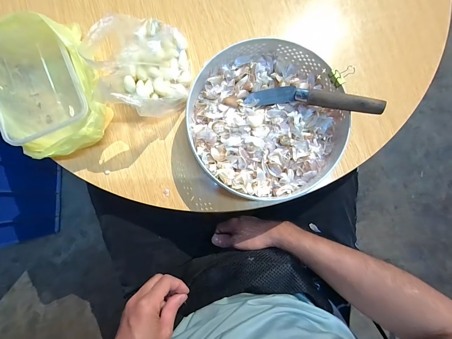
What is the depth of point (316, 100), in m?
0.313
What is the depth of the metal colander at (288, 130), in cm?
34.4
